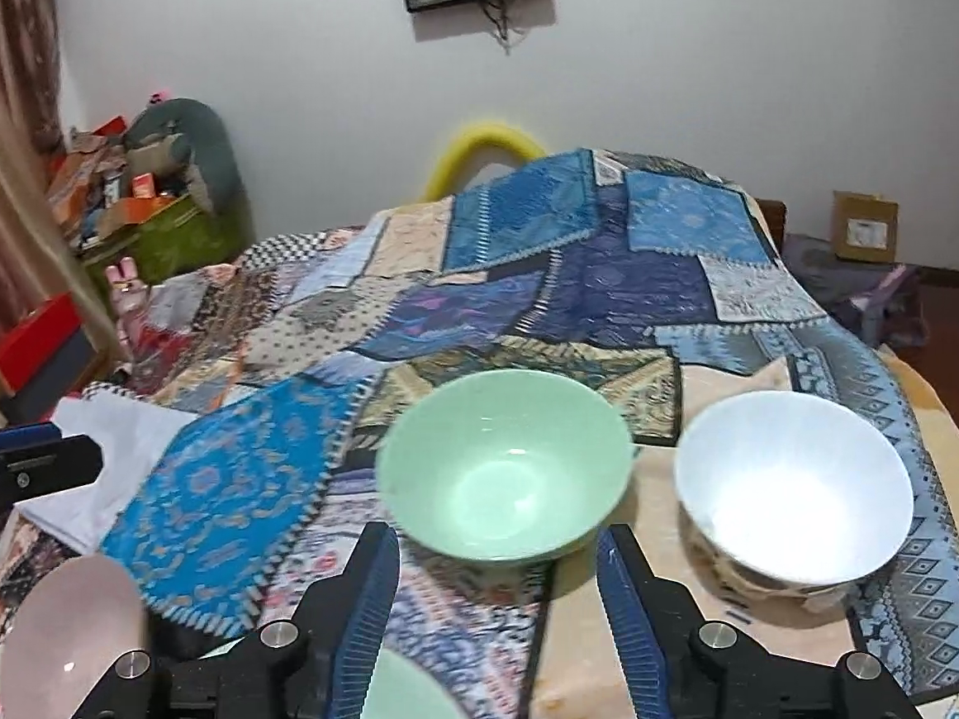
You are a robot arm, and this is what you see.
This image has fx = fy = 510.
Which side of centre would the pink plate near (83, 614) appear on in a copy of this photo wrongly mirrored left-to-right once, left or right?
right
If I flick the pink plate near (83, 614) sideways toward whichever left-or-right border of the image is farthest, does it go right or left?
right
